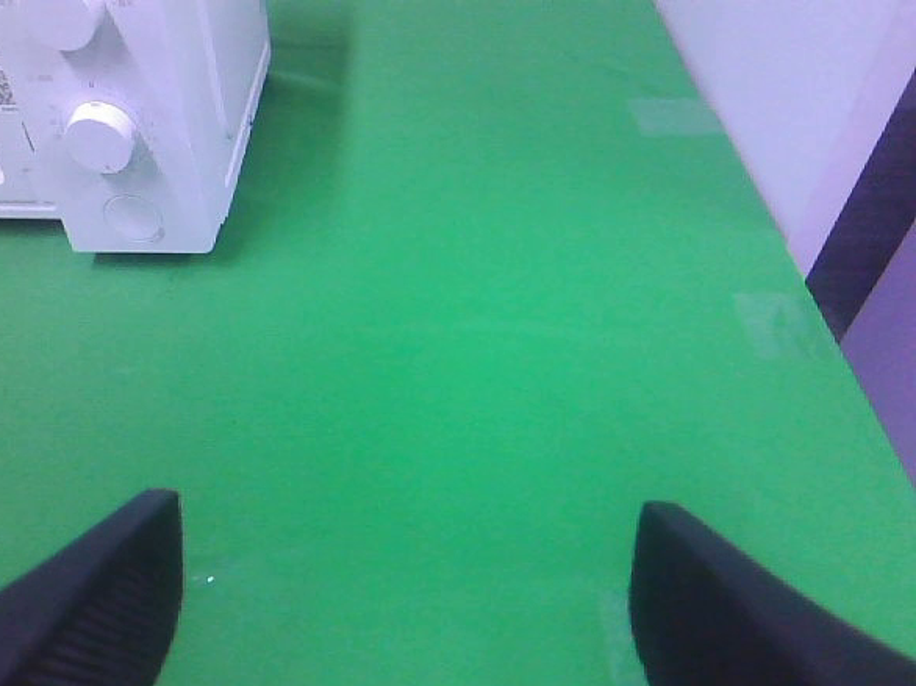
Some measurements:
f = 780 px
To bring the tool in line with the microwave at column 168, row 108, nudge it left.
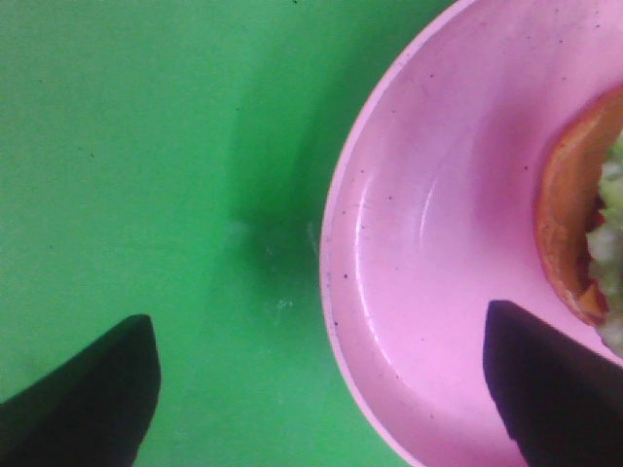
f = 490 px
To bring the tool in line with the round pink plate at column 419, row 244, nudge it right.
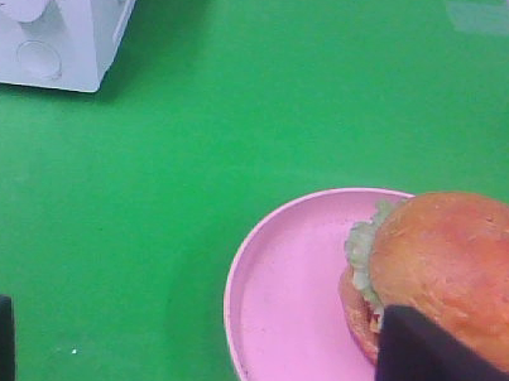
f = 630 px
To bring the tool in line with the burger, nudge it right.
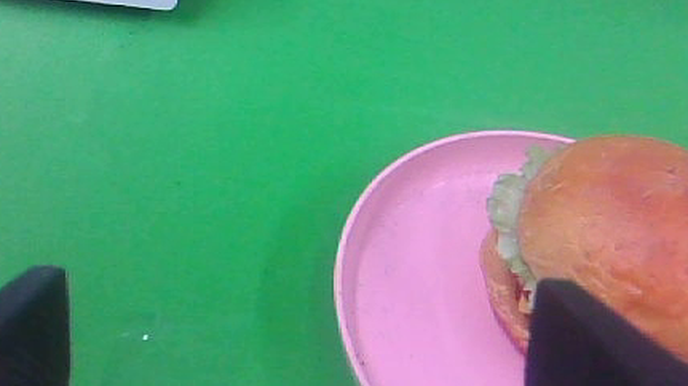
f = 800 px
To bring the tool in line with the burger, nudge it right.
